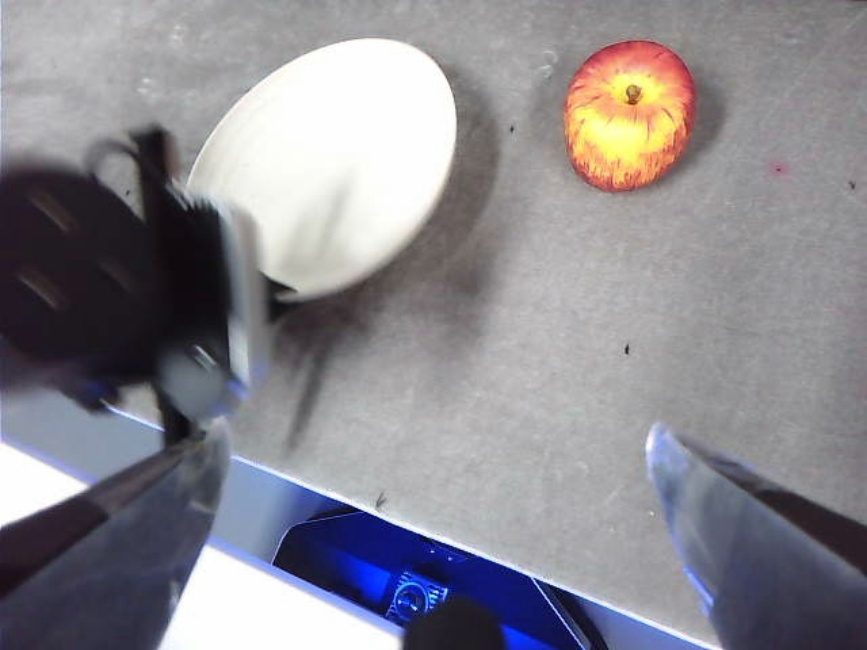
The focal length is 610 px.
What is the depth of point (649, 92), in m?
0.311
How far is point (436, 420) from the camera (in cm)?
35.4
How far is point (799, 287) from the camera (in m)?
0.321
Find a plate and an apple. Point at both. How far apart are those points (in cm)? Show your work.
Plate: pixel (340, 155), depth ~ 43.0 cm
Apple: pixel (630, 114), depth ~ 30.8 cm
Gap in the image plane ~ 16.7 cm
Depth gap = 43.0 - 30.8 = 12.2 cm
Distance = sqrt(gap in the image plane**2 + depth gap**2) = sqrt(16.7**2 + 12.2**2) = 20.7 cm
